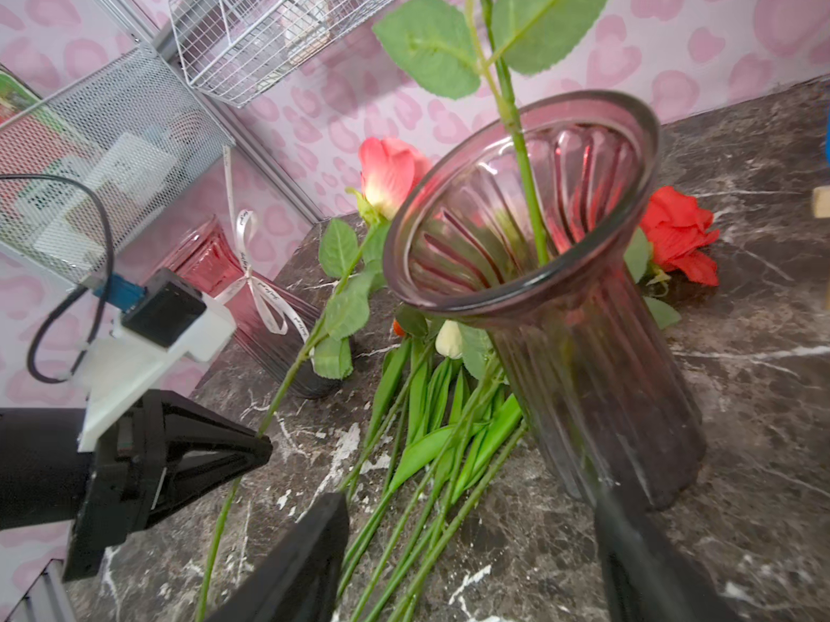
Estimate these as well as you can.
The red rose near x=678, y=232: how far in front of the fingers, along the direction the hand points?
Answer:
8.8 in
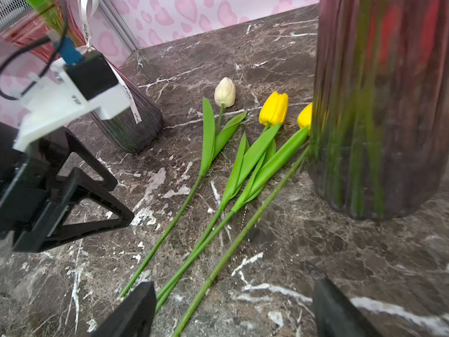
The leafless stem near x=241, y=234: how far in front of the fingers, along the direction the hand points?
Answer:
4.5 in
